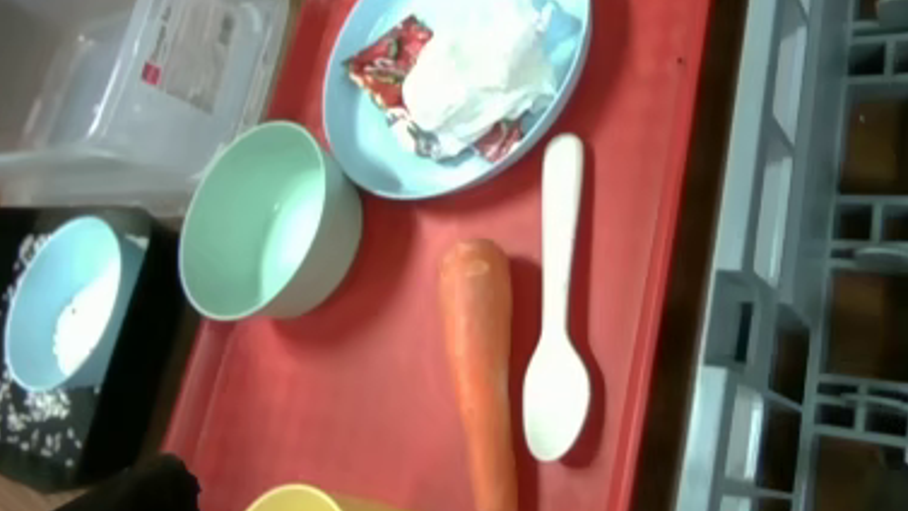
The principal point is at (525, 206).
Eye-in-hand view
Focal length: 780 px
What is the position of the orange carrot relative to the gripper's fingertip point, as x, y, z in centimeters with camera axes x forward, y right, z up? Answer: 27.0, -2.2, 0.6
